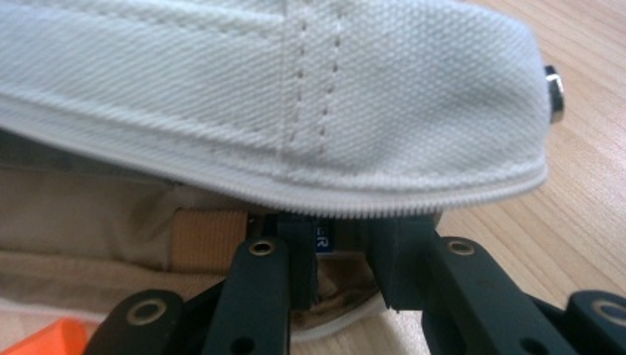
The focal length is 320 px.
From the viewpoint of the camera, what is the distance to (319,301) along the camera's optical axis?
0.108 metres

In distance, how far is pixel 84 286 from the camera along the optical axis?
0.351 feet

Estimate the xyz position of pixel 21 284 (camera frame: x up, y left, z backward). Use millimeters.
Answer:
(-36, 98, -107)

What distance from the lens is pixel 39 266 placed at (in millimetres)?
109

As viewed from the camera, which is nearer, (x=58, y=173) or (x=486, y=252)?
(x=486, y=252)

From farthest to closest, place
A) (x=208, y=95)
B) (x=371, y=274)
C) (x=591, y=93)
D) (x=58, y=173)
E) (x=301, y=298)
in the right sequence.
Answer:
(x=591, y=93) → (x=58, y=173) → (x=371, y=274) → (x=301, y=298) → (x=208, y=95)

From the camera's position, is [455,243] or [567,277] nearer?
[455,243]

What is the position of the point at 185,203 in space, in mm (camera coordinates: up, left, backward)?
(-10, 47, -118)

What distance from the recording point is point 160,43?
0.181 ft

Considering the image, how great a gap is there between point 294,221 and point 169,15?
1.89 inches

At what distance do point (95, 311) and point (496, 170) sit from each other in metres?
0.123

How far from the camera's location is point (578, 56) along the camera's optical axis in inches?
6.38

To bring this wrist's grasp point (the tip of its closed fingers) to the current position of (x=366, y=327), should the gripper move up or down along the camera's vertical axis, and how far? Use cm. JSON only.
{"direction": "down", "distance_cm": 4.4}

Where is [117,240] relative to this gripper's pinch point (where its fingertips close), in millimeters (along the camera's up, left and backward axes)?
(-16, 79, -2)

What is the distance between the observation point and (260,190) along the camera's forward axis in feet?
0.169

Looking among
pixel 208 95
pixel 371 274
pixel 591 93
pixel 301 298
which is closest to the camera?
pixel 208 95

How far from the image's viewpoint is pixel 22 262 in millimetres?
110

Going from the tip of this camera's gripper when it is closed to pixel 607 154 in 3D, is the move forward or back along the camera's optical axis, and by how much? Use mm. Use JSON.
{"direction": "forward", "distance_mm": 24}

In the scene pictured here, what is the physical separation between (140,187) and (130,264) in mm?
29

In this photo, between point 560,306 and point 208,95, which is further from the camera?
point 560,306

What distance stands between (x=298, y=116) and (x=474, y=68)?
34 mm

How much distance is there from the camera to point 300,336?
10.5cm

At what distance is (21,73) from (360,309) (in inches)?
4.15

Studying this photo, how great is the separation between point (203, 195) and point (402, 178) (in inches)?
3.44

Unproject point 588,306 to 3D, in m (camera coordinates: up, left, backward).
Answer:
(-0.022, -0.047, -0.054)

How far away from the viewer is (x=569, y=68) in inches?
6.25

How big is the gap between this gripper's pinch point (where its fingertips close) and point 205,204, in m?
0.047
